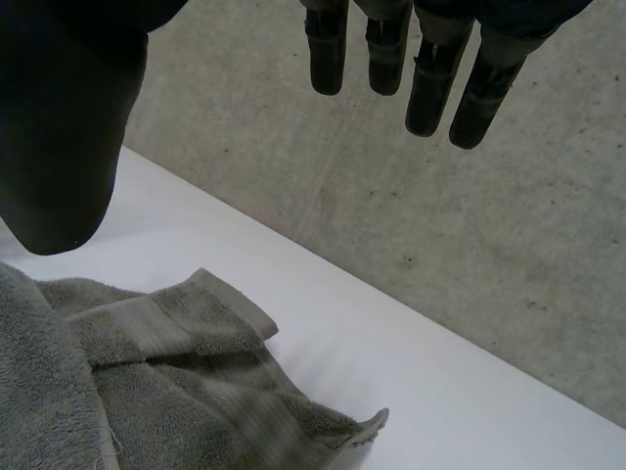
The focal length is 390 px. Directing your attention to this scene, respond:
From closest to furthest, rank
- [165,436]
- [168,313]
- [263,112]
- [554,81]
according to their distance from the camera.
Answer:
[165,436]
[168,313]
[554,81]
[263,112]

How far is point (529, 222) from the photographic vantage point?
59.4cm

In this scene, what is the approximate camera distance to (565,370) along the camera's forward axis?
0.606m

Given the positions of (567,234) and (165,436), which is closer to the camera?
(165,436)

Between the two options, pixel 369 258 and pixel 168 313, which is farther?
pixel 369 258

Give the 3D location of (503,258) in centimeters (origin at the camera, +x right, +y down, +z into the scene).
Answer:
(31.1, 4.4, 61.7)

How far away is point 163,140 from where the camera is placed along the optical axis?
84.3cm

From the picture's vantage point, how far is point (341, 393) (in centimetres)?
42.5

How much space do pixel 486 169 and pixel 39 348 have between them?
0.604 meters

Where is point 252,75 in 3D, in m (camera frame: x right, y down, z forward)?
(-0.109, -0.298, 0.736)

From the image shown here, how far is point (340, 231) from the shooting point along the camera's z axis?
71.7cm

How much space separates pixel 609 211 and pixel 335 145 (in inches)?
17.03

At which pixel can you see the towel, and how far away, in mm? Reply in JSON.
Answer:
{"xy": [117, 391], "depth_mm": 271}

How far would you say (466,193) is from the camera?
0.623 m

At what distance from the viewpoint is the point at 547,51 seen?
1.804 feet

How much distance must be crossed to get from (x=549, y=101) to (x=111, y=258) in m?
0.643

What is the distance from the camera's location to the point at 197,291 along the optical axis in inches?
14.56

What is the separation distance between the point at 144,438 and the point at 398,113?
57.6cm
